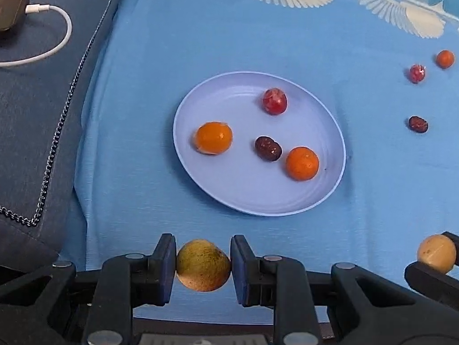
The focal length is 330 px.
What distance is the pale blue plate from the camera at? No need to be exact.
14in

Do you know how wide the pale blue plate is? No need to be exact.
8in

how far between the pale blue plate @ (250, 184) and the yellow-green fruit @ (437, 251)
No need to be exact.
9in

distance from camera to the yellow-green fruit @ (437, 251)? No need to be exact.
6in

